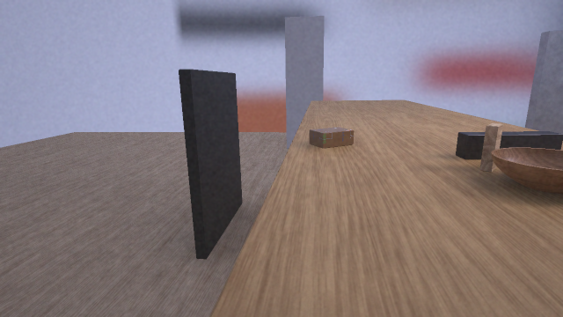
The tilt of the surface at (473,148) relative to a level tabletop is 90 degrees.
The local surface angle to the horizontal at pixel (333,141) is 90 degrees.
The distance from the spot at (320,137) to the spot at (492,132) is 242 millimetres.
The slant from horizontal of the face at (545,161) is 49 degrees.
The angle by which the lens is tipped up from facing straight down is 76 degrees.
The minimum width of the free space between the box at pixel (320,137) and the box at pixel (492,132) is 203 millimetres.
